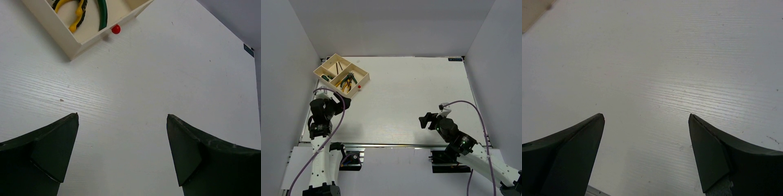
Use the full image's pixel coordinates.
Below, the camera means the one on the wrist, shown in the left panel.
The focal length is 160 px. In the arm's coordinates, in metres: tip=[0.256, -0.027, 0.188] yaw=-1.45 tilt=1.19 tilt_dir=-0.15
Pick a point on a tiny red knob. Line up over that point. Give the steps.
Tiny red knob: at (116, 29)
Going straight down, the gripper lands at: (73, 126)
Error right in the image ≈ 0.059 m
Error up in the image ≈ 0.199 m
Image right, in the arm's axes = (cos(yaw), sin(yaw)) = (cos(-1.45), sin(-1.45)) = (0.121, -0.993)
Image up, in the arm's axes = (-sin(yaw), cos(yaw)) = (0.993, 0.121)
Move = error right · image right + error up · image up = 0.059 · (0.121, -0.993) + 0.199 · (0.993, 0.121) = (0.205, -0.035) m
New position = tip + move = (0.256, -0.027) + (0.205, -0.035) = (0.461, -0.062) m
Length of the move = √(0.205² + (-0.035)²) = 0.208 m
Lined up already (within 0.02 m)? 0.208 ≥ 0.02, so no
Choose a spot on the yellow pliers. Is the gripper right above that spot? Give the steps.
Yellow pliers: at (77, 18)
Going straight down, the gripper lands at: (73, 126)
Error right in the image ≈ -0.014 m (measured in the arm's xy plane; from this camera angle, the point appears right of the landing spot)
Error up in the image ≈ 0.210 m
Image right, in the arm's axes = (cos(yaw), sin(yaw)) = (cos(-1.45), sin(-1.45)) = (0.121, -0.993)
Image up, in the arm's axes = (-sin(yaw), cos(yaw)) = (0.993, 0.121)
Move = error right · image right + error up · image up = -0.014 · (0.121, -0.993) + 0.210 · (0.993, 0.121) = (0.207, 0.039) m
New position = tip + move = (0.256, -0.027) + (0.207, 0.039) = (0.463, 0.012) m
Length of the move = √(0.207² + 0.039²) = 0.211 m
Lined up (within 0.02 m)? 0.211 ≥ 0.02, so no
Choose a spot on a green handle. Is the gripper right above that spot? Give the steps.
Green handle: at (103, 14)
Going straight down, the gripper lands at: (73, 126)
Error right in the image ≈ 0.038 m
Error up in the image ≈ 0.241 m
Image right, in the arm's axes = (cos(yaw), sin(yaw)) = (cos(-1.45), sin(-1.45)) = (0.121, -0.993)
Image up, in the arm's axes = (-sin(yaw), cos(yaw)) = (0.993, 0.121)
Move = error right · image right + error up · image up = 0.038 · (0.121, -0.993) + 0.241 · (0.993, 0.121) = (0.244, -0.009) m
New position = tip + move = (0.256, -0.027) + (0.244, -0.009) = (0.500, -0.036) m
Length of the move = √(0.244² + (-0.009)²) = 0.244 m
Lined up (within 0.02 m)? 0.244 ≥ 0.02, so no
